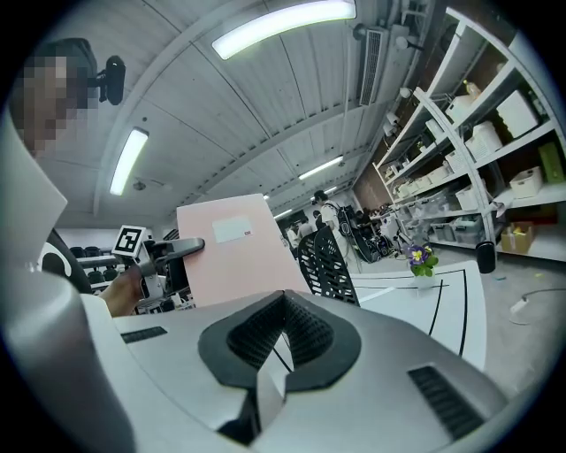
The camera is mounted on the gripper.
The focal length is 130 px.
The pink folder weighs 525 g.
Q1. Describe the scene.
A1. A wide-angle view from a gripper shows a large indoor workspace with a curved, ribbed ceiling and bright strip lights. A person on the left is beside a flat pink item, and a small potted flower stands on a white table. Tall white shelves full of boxes and bins line the right side.

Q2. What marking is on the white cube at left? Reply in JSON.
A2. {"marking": "black and white square fiducial marker"}

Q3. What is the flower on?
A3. The white table

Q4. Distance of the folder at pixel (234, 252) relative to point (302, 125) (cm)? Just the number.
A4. 261.1

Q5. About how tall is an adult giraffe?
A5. An adult giraffe is roughly 4.5 to 5.5 metres tall.

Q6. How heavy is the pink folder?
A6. 525 g

